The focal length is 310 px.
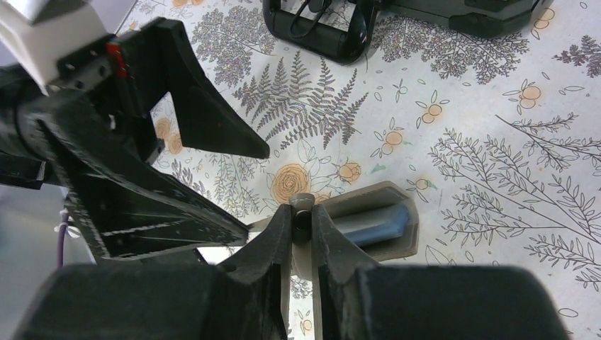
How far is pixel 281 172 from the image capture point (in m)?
0.286

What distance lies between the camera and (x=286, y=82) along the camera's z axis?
0.311m

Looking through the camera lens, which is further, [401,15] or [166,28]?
[401,15]

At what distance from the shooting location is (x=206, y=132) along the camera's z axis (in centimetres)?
24.9

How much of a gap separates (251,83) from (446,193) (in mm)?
226

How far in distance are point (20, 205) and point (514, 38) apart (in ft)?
2.419

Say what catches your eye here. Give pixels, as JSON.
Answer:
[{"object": "grey card holder", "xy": [375, 219]}]

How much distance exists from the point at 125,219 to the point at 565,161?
0.265 metres

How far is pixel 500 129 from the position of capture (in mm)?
208

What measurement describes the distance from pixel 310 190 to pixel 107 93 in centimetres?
16.3

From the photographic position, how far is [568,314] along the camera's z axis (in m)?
0.170

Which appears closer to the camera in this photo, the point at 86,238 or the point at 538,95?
the point at 86,238

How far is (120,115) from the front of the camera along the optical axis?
0.201 m

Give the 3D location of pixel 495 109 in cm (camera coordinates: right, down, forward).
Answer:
(13.4, -4.5, 21.3)

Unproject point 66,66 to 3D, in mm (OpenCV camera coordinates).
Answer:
(-119, -54, 152)

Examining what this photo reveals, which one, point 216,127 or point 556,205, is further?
point 216,127

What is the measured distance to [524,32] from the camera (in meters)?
0.216

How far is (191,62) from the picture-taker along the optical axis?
0.220 m
